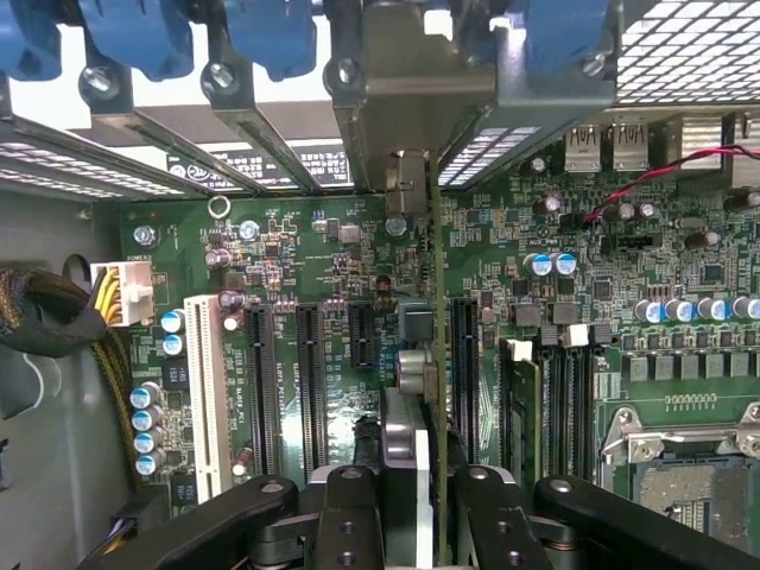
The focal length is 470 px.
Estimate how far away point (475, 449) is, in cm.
18.9
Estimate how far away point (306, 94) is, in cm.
7.9
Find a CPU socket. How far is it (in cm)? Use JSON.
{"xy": [689, 474], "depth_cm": 19.4}
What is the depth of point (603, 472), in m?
0.194
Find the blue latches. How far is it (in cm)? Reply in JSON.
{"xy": [268, 36], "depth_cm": 6.5}
